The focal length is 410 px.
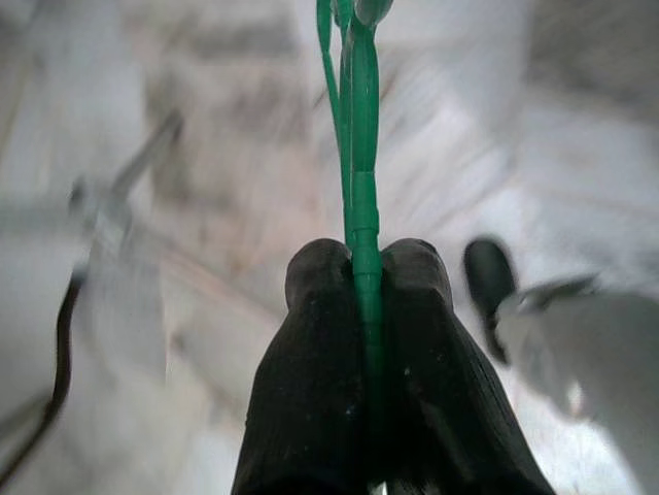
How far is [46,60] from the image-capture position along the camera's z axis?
844 mm

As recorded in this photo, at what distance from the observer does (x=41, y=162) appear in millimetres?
832

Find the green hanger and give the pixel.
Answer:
(361, 135)

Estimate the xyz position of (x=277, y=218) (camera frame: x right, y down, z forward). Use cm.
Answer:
(-9.3, -5.4, 68.4)

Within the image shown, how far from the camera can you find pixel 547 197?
0.589 meters

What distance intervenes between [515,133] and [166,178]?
0.597 meters

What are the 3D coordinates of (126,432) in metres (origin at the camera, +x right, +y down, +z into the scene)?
(-0.404, 0.351, 0.796)

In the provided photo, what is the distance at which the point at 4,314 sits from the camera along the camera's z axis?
2.717 ft

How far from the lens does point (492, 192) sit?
1.990ft

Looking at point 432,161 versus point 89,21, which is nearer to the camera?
point 432,161

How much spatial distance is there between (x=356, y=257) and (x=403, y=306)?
0.017 m

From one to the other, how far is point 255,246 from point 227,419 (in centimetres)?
31.9

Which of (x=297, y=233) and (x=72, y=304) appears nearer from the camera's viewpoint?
(x=297, y=233)

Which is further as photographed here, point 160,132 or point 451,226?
point 160,132

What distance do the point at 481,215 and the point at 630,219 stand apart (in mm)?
194

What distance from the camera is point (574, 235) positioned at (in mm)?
579

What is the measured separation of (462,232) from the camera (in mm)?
614

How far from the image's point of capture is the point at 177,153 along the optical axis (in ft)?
2.484
